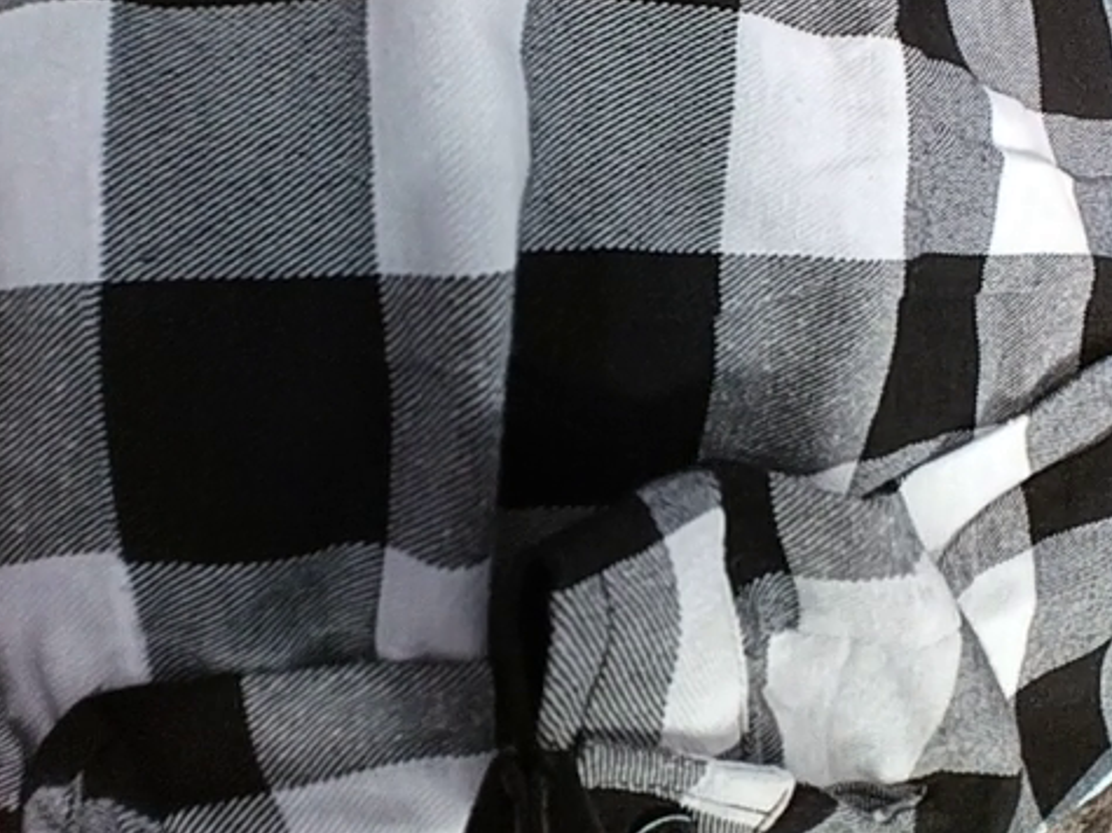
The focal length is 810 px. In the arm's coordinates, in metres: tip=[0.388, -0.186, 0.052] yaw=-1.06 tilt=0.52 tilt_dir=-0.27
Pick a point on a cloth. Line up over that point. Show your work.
Cloth: at (682, 228)
Where the gripper would land: (479, 715)
Offset right in the image ≈ 0.037 m
Offset up in the image ≈ 0.072 m
Image right, in the arm's axes = (cos(yaw), sin(yaw)) = (cos(-1.06), sin(-1.06)) = (0.489, -0.872)
Image up, in the arm's axes = (-sin(yaw), cos(yaw)) = (0.872, 0.489)
Move = offset right × image right + offset up × image up = 0.037 × (0.489, -0.872) + 0.072 × (0.872, 0.489) = (0.081, 0.003) m
Goal = tip + move = (0.388, -0.186) + (0.081, 0.003) = (0.469, -0.183) m
Length of the move = √(0.081² + 0.003²) = 0.081 m
Lined up to begin with (within 0.02 m)? 0.081 ≥ 0.02, so no
